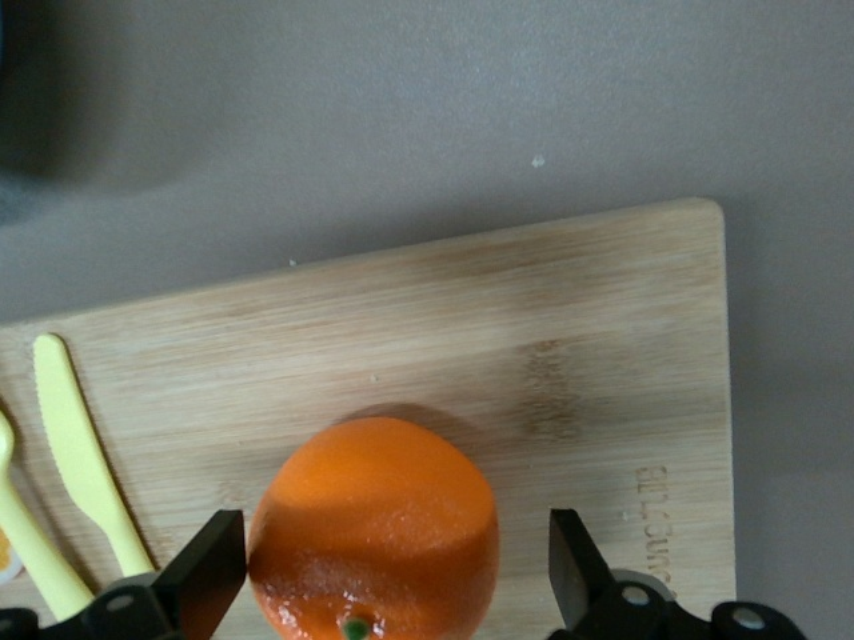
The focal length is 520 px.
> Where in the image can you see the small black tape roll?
I don't see the small black tape roll anywhere in the frame.
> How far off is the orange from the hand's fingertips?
33 millimetres from the fingertips.
